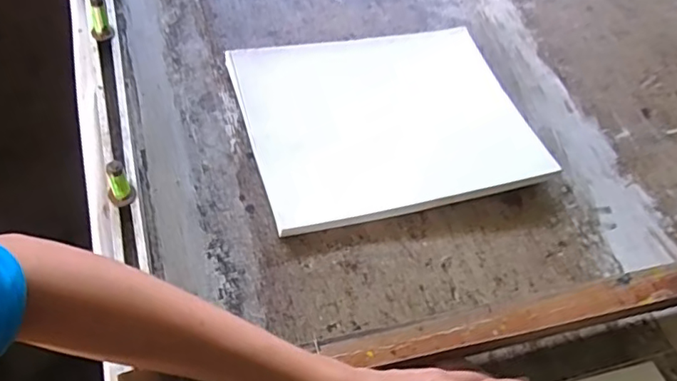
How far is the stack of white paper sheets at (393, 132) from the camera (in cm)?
55.8
